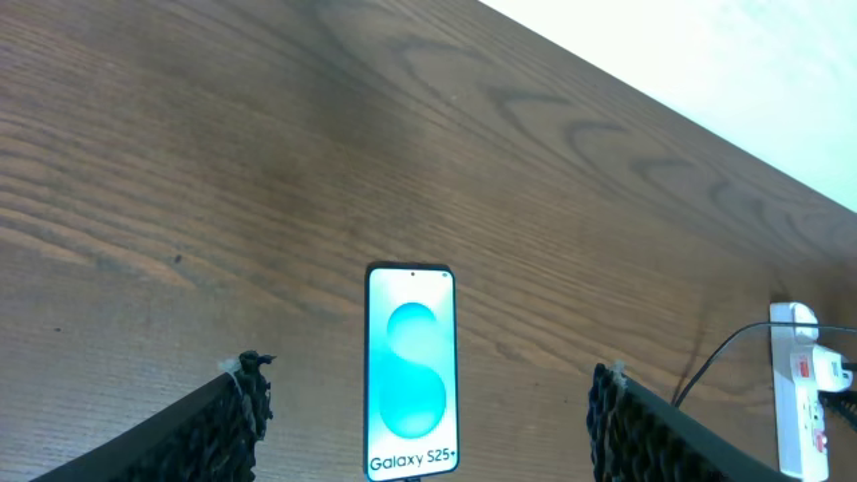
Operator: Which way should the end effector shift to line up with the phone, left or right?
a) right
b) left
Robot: b) left
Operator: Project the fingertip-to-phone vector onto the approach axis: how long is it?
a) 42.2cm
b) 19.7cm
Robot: b) 19.7cm
